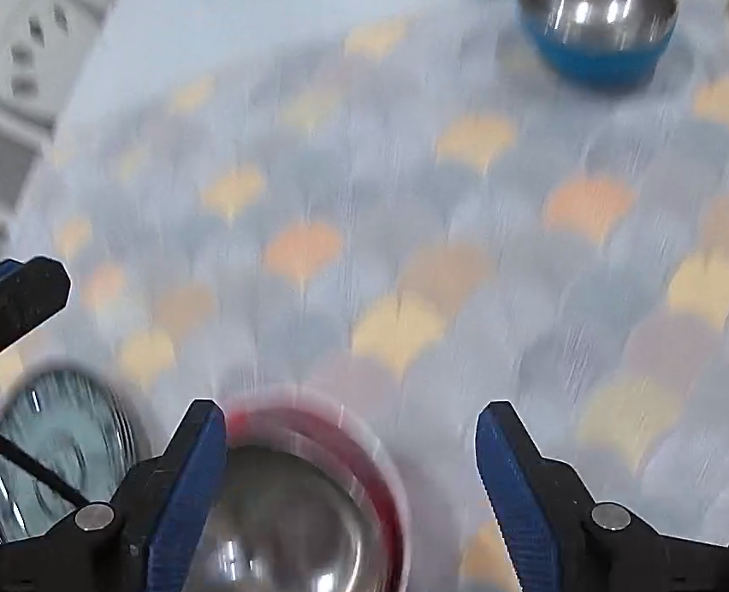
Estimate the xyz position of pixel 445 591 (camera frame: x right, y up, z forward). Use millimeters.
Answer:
(44, -157, 247)

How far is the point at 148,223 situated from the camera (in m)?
0.43

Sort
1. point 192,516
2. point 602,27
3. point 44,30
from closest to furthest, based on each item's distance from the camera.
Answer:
1. point 192,516
2. point 602,27
3. point 44,30

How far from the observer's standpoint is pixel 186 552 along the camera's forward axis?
8.4 cm

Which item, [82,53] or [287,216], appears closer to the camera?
[287,216]

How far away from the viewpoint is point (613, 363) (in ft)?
0.87

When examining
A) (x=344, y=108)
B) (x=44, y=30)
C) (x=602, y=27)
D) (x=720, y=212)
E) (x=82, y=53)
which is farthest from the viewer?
(x=82, y=53)

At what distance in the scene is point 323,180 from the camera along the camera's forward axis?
1.250 ft

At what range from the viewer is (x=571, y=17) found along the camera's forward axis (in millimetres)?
338

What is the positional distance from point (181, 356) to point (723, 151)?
0.40m

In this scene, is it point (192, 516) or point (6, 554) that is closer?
point (6, 554)

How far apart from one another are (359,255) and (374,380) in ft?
0.28

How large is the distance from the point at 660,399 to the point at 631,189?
0.13 metres

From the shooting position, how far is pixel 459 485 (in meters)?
0.27

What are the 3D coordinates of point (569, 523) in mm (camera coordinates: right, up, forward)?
(35, -38, 78)

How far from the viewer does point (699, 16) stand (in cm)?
32.6

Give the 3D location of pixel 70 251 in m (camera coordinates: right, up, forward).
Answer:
(-0.283, 0.042, 0.452)

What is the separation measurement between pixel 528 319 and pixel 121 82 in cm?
56.0

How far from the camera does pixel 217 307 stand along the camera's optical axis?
14.49 inches

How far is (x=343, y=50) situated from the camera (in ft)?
1.41

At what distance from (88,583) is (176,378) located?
0.31m

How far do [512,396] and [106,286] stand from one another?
338 mm

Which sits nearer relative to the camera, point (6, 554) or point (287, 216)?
point (6, 554)
